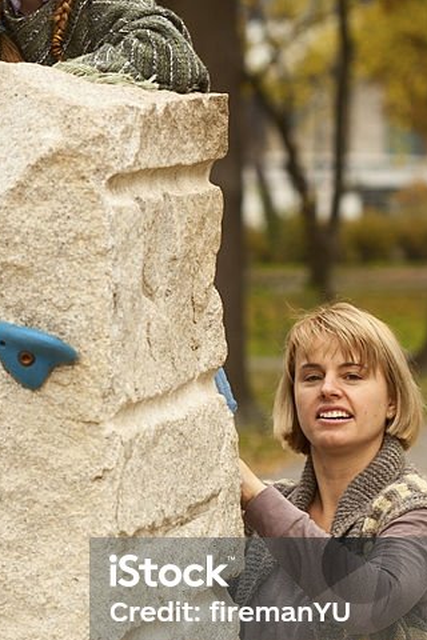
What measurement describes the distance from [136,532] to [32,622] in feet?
0.70

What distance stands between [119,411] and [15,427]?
0.56 ft

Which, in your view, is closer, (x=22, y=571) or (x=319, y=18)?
(x=22, y=571)

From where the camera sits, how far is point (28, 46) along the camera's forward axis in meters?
3.46

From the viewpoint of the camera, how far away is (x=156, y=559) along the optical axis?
10.2 feet

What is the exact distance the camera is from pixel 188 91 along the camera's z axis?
341 cm

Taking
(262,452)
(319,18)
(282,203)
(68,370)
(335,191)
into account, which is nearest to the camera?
(68,370)

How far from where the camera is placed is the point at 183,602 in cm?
320

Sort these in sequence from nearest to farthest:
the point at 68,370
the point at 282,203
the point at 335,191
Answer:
the point at 68,370, the point at 335,191, the point at 282,203

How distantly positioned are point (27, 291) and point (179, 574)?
53 centimetres

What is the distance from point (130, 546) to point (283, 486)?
0.78 meters

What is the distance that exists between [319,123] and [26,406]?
5151cm

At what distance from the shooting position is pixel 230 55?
1445cm

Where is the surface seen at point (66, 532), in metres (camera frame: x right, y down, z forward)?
(-0.23, 0.33, 3.05)

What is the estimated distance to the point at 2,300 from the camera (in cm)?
306

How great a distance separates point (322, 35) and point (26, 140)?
113 ft

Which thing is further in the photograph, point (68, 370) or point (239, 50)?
point (239, 50)

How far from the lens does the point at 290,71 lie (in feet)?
122

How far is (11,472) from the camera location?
3.07 metres

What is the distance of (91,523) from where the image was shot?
3.03 meters

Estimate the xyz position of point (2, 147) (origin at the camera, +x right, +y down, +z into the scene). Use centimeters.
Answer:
(-33, -27, 306)

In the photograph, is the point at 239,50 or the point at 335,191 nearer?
the point at 239,50

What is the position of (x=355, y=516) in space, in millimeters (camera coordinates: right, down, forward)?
(245, 339, 3386)
